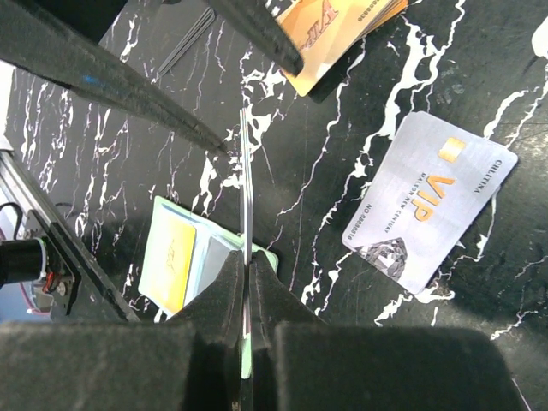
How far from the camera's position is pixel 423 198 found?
20.2cm

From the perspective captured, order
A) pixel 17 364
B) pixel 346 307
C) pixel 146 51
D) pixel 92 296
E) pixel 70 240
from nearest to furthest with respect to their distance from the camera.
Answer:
pixel 17 364 → pixel 346 307 → pixel 146 51 → pixel 92 296 → pixel 70 240

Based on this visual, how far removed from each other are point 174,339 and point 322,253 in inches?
8.69

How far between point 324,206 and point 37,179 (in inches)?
20.92

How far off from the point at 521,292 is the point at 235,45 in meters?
0.254

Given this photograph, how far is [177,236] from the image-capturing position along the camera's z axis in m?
0.327

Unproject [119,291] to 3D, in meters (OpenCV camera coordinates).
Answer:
(-0.177, 0.098, 0.411)

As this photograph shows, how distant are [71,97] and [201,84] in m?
0.274

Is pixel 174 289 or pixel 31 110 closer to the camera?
pixel 174 289

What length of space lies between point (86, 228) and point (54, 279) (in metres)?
0.124

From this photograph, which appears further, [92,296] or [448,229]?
[92,296]

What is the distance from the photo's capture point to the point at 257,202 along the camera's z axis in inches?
11.19

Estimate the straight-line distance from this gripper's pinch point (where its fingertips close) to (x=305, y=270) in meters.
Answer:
0.115

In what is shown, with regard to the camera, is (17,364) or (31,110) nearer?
(17,364)

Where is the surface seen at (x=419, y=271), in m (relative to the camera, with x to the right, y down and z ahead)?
(0.077, 0.035, 0.203)

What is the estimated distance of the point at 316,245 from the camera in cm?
25.2

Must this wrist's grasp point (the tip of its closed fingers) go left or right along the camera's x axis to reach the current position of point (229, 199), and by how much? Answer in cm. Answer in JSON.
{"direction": "left", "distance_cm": 2.6}

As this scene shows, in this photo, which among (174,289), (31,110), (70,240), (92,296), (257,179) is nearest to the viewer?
(257,179)

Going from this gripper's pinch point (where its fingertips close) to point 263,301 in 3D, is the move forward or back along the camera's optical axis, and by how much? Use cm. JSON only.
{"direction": "back", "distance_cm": 5.8}

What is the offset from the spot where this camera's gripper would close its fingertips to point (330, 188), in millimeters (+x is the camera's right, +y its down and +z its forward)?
(47, -31, 97)

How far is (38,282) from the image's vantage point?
0.541 meters

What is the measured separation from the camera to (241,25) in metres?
0.120

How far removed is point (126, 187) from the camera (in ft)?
1.322

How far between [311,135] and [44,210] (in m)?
0.488

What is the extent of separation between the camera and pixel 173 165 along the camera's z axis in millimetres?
350

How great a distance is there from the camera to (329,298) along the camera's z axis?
0.246m

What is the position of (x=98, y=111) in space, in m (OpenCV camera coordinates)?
(-0.217, -0.115, 0.445)
